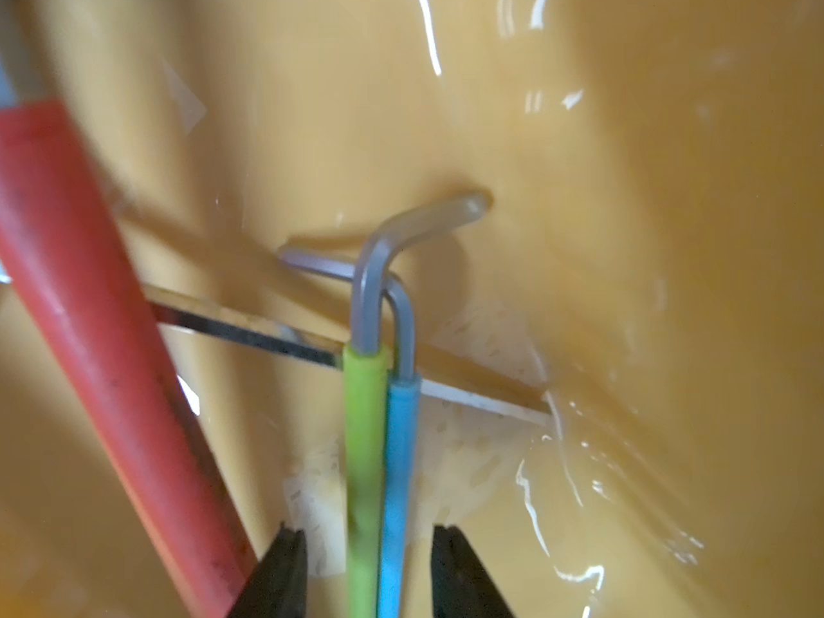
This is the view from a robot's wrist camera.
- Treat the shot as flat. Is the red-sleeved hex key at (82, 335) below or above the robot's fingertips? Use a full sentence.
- In the shot, the red-sleeved hex key at (82, 335) is above the robot's fingertips.
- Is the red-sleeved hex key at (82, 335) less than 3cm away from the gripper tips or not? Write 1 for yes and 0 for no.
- 0
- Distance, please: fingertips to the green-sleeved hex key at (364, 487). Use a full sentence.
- The gap from the gripper tips to the green-sleeved hex key at (364, 487) is around 1.3cm.
